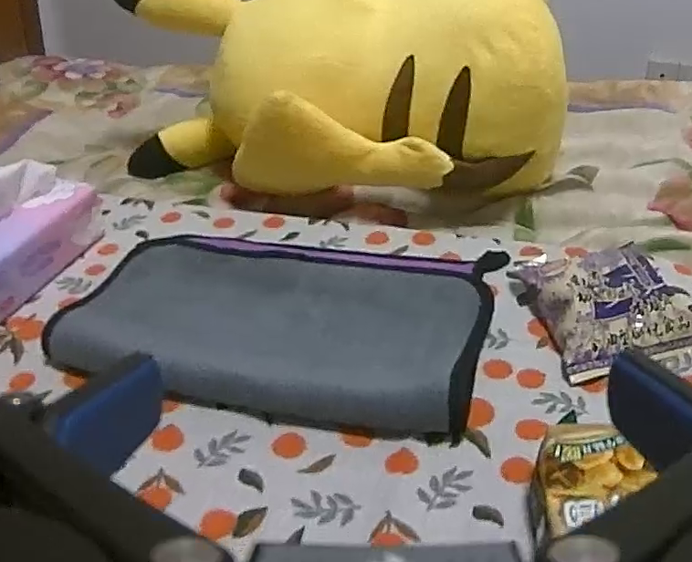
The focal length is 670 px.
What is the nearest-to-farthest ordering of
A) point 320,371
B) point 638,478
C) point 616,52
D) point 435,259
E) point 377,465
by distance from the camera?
point 638,478
point 377,465
point 320,371
point 435,259
point 616,52

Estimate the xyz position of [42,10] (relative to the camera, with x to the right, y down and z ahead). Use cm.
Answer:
(-98.4, -83.0, 187.5)

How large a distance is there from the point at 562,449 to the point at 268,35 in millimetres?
500

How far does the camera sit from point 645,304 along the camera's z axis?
45.6 cm

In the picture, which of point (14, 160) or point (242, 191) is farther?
point (14, 160)

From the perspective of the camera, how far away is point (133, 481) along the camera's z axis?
37.7cm

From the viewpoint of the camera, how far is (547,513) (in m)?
0.312

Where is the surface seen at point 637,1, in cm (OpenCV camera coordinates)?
(72.0, -67.9, 145.3)

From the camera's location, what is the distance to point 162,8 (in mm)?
677

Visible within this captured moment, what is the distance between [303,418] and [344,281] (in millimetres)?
141

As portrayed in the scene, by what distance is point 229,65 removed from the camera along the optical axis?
669 millimetres

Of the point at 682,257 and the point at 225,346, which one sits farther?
the point at 682,257

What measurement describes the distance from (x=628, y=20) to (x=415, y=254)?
4.158ft

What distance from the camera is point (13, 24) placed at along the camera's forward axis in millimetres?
1759

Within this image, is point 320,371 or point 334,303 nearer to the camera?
point 320,371

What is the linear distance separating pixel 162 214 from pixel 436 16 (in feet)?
1.099

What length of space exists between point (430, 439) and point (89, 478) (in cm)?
34.7

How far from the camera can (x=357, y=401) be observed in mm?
406

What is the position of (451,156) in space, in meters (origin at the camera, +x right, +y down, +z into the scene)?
(0.102, -0.120, 0.640)

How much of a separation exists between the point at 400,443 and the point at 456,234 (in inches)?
11.99

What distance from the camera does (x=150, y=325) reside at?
47.4 centimetres

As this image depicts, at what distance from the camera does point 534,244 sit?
585 mm

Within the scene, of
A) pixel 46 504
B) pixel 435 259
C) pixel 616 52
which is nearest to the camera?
pixel 46 504
